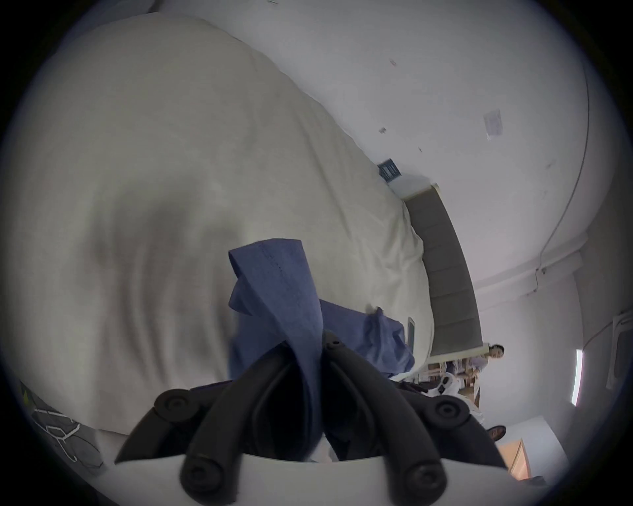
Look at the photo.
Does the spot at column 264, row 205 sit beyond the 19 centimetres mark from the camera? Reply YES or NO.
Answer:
YES
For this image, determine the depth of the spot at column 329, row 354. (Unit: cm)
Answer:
About 8.2 centimetres
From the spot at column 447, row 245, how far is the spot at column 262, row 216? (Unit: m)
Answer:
About 1.114 metres
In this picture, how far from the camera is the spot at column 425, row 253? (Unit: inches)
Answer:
About 40.9 inches
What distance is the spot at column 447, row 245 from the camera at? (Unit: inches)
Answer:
About 38.0 inches
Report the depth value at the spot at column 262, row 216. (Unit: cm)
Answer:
About 28.0 centimetres
